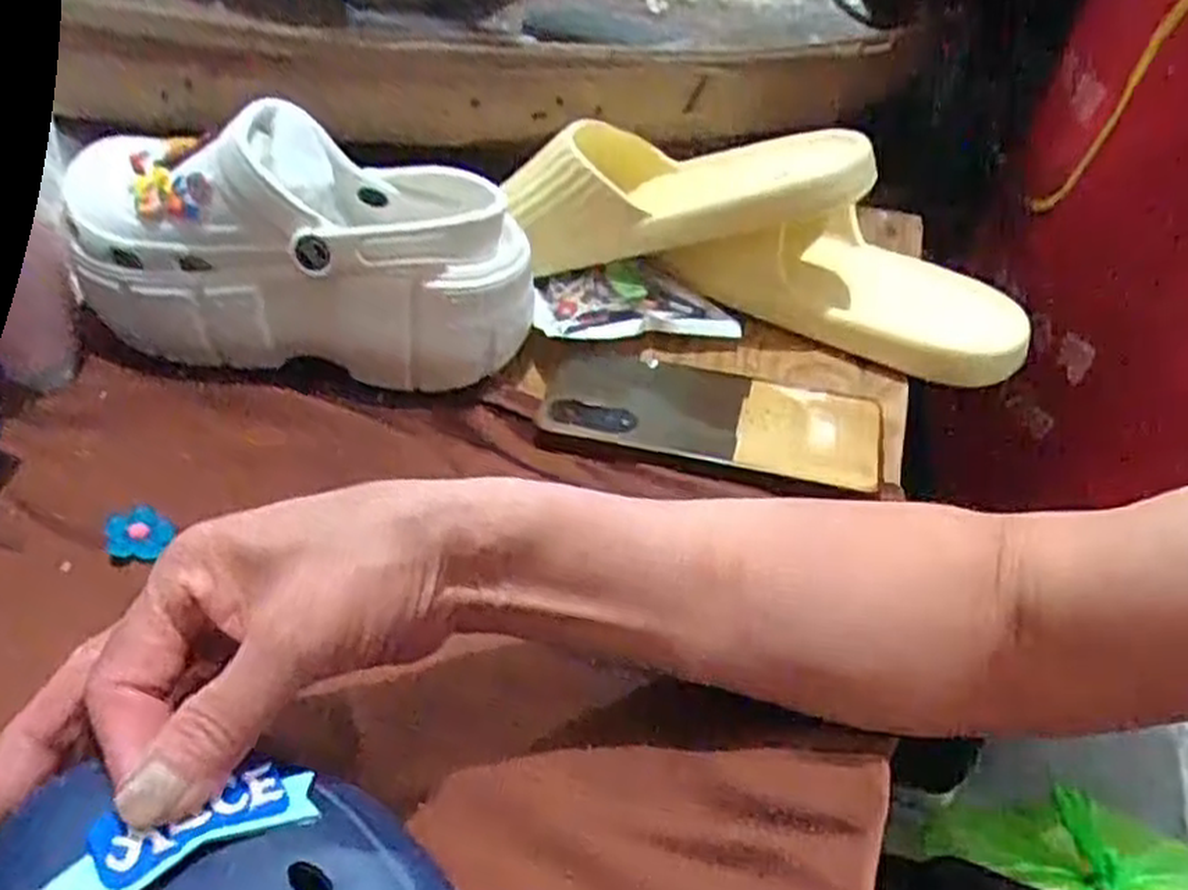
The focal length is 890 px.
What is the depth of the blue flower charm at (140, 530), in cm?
37.2
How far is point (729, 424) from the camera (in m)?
0.431
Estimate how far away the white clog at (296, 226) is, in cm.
44.9
